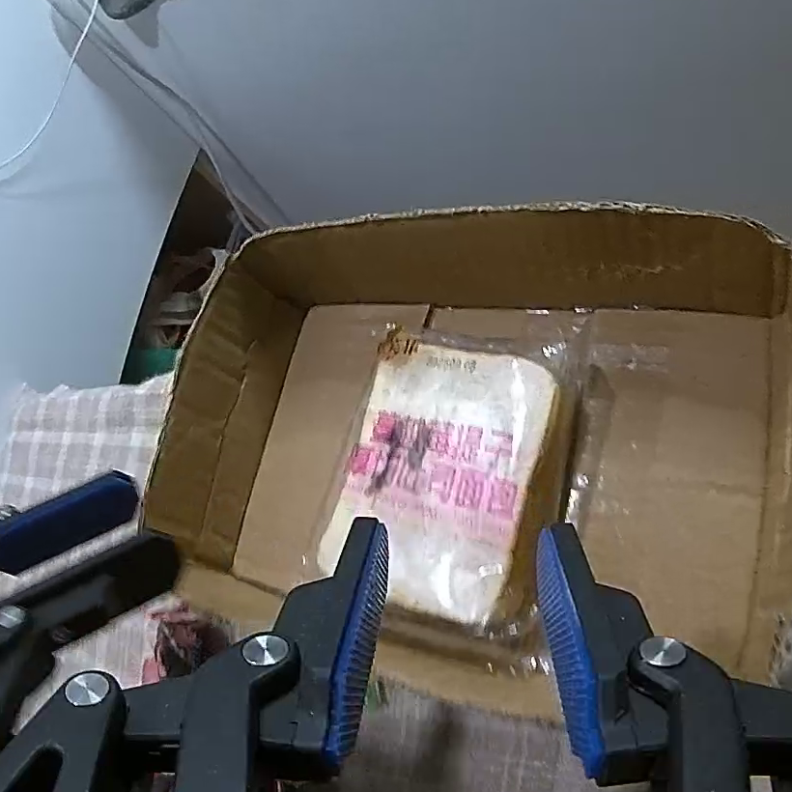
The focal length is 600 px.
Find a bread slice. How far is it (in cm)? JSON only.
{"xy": [455, 437], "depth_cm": 22.3}
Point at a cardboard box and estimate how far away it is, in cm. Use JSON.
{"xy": [696, 424], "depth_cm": 22.3}
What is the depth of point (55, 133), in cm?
50.0
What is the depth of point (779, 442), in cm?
19.6
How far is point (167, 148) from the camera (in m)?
0.66
